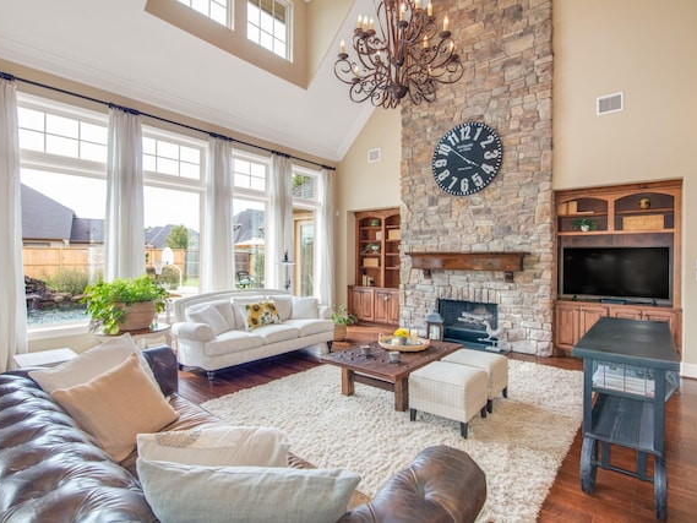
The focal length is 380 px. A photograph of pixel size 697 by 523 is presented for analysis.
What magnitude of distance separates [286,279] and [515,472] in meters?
4.96

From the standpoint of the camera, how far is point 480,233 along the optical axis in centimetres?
584

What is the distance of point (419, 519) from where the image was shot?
1.02 m

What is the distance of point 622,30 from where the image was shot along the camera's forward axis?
15.4 ft

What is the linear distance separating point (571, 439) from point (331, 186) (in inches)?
240

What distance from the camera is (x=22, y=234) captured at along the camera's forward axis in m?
4.16

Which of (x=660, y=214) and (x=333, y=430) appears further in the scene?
(x=660, y=214)

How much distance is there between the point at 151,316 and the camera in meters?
3.91

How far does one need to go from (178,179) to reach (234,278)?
166 centimetres

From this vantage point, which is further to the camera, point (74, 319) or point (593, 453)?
point (74, 319)

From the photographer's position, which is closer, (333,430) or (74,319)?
(333,430)

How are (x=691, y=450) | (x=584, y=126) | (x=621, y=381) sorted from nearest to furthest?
(x=621, y=381)
(x=691, y=450)
(x=584, y=126)

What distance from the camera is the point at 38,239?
4319 millimetres

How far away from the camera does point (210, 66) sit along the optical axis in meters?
5.19

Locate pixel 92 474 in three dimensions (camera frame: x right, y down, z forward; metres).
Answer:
(-0.74, 0.61, 1.11)

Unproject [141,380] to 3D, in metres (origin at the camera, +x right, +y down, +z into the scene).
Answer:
(-1.08, 0.62, 2.01)

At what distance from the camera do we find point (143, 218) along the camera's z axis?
4866 millimetres

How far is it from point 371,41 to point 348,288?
5.43 m

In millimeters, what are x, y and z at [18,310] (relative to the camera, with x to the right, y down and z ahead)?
(-3389, 504, 3975)

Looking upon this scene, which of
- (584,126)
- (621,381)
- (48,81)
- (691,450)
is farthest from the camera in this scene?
(584,126)

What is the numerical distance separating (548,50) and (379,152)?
3.18 metres

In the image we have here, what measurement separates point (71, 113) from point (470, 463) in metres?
5.38

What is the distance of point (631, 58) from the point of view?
4650 millimetres
